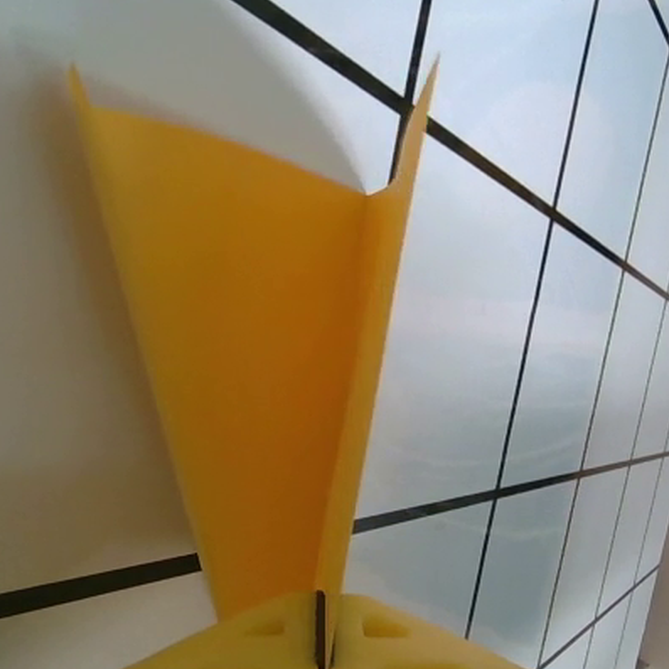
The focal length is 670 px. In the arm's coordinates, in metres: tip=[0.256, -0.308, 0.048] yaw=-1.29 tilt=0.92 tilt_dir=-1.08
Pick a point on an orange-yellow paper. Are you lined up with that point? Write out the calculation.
Orange-yellow paper: pixel (256, 267)
Where the gripper would land if lowered straight down: (146, 539)
Error right in the image ≈ 0.026 m
Error up in the image ≈ 0.046 m
Image right, in the arm's axes = (cos(yaw), sin(yaw)) = (cos(-1.29), sin(-1.29)) = (0.277, -0.961)
Image up, in the arm's axes = (-sin(yaw), cos(yaw)) = (0.961, 0.277)
Move = error right * image right + error up * image up = 0.026 * (0.277, -0.961) + 0.046 * (0.961, 0.277) = (0.051, -0.012) m
Target = tip + move = (0.256, -0.308) + (0.051, -0.012) = (0.307, -0.320) m
Length of the move = sqrt(0.051^2 + (-0.012)^2) = 0.052 m
Lined up (within 0.02 m)? 0.052 >= 0.02, so no
